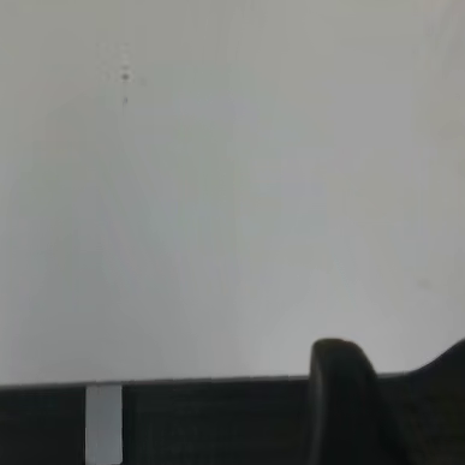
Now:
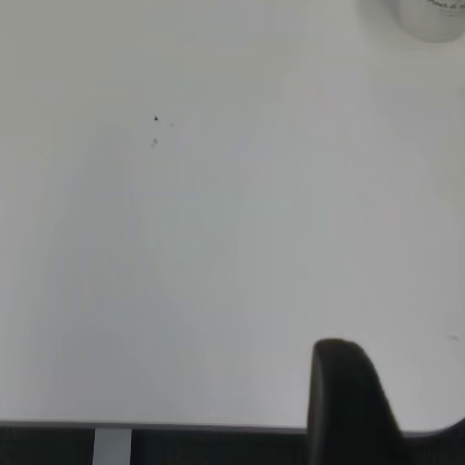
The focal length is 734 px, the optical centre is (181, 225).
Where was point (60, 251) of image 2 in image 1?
[40, 218]
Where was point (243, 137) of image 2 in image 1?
[213, 92]
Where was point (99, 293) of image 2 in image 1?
[81, 258]
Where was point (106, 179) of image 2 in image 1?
[80, 143]
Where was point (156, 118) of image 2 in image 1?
[127, 74]
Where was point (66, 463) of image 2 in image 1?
[61, 407]
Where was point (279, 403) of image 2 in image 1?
[261, 352]
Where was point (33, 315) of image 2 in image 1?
[17, 283]
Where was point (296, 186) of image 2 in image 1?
[268, 139]
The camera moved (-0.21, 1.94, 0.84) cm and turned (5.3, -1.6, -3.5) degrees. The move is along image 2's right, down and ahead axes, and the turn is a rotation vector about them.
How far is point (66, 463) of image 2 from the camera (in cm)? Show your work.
In image 1: (61, 407)
Lens distortion: small
Corrected for the turn = (61, 407) rotated by (-5.3, 1.6, 3.5) degrees = (66, 473)
Parallax in y = 473 - 463 = 10 px
Pixels from centre = 473 - 225 = 248 px
Depth = (focal length * move down - pixels from centre * move ahead) / parallax = (734 * 1.94 - 248 * 0.84) / 10 = (1423.96 - 208.32) / 10 = 1215.64 / 10 = 121.6 cm
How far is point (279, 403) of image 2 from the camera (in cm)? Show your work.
In image 1: (261, 352)
Lens distortion: small
Corrected for the turn = (261, 352) rotated by (-5.3, 1.6, 3.5) degrees = (274, 429)
Parallax in y = 429 - 403 = 26 px
Pixels from centre = 429 - 225 = 204 px
Depth = (focal length * move down - pixels from centre * move ahead) / parallax = (734 * 1.94 - 204 * 0.84) / 26 = (1423.96 - 171.36) / 26 = 1252.6 / 26 = 48.2 cm
